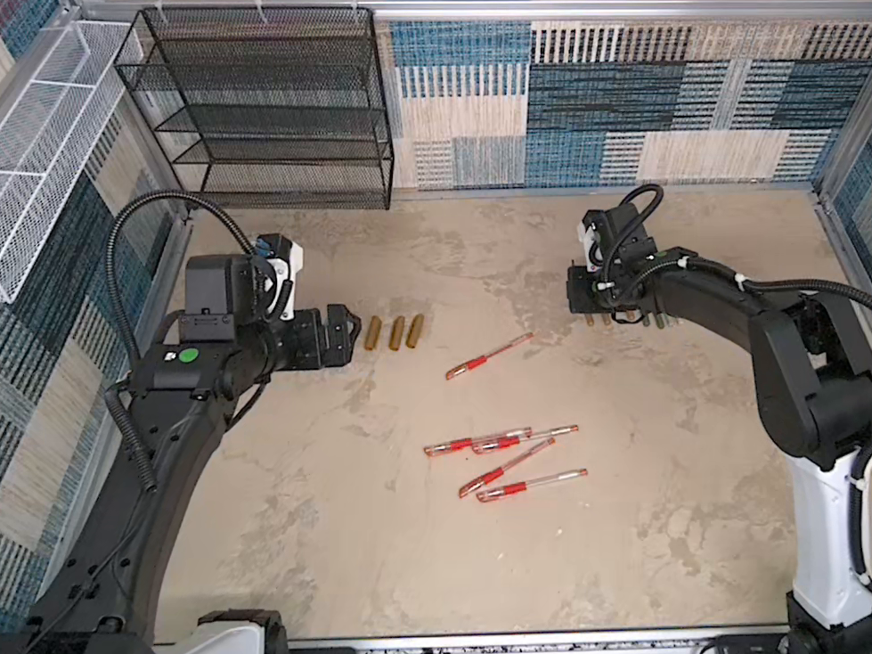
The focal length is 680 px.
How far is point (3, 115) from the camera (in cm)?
77.5
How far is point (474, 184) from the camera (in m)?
1.252
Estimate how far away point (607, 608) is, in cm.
80.1
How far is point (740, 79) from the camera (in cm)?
109.7
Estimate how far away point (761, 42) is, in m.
1.042
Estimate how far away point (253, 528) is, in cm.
86.4
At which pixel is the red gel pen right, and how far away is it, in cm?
(507, 439), 93.5 cm
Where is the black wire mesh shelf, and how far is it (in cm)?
(291, 103), 111.4 cm
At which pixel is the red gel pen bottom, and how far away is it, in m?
(503, 489), 0.888 m
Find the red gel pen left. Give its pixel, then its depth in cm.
(474, 446), 92.1 cm
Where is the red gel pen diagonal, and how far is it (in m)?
(493, 475), 0.902 m
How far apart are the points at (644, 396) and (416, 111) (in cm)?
58.6
